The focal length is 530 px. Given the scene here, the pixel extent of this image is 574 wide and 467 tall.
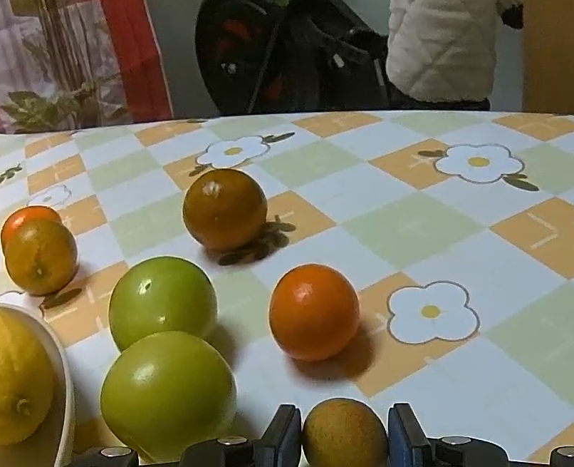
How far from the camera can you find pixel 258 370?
21.3 centimetres

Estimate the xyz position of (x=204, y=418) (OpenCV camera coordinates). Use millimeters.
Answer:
(-27, 57, 159)

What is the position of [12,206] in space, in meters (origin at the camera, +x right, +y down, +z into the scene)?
(-0.235, -0.028, 0.413)

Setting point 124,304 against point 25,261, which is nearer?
point 124,304

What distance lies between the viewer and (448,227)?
270 mm

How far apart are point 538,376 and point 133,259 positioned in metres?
0.23

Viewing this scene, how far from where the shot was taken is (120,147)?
1.523 ft

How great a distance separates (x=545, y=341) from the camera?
0.19 m

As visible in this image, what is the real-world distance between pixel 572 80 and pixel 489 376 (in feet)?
1.40

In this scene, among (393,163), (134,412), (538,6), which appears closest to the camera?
(134,412)

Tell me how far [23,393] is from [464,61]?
69.5 centimetres

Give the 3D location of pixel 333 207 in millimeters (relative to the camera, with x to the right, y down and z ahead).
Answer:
(27, -15, 306)

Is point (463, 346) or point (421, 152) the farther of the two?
point (421, 152)

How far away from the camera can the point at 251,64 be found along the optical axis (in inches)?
51.38

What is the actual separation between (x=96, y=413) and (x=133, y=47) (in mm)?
1059

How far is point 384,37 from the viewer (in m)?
0.91

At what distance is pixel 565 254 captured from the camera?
0.765 feet

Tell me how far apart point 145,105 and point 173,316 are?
107.1 centimetres

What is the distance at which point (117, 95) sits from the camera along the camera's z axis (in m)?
1.12

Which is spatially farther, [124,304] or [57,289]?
[57,289]

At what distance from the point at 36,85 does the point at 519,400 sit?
108.3 cm

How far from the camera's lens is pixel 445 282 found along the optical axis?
0.23m

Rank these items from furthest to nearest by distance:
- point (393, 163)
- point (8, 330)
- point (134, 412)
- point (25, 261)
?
point (393, 163) → point (25, 261) → point (8, 330) → point (134, 412)
